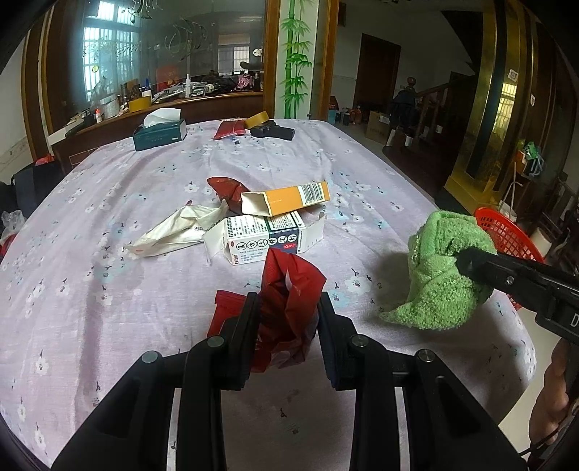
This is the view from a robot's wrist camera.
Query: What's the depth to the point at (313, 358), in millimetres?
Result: Around 151 millimetres.
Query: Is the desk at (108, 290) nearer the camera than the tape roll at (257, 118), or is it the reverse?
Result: It looks like the desk is nearer.
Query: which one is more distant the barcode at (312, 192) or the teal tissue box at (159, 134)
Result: I think the teal tissue box.
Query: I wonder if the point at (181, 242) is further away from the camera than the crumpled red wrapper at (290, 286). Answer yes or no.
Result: yes
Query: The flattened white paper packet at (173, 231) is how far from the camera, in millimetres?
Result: 204 millimetres, roughly.
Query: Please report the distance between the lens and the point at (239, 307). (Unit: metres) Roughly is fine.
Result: About 0.11 metres from the camera.
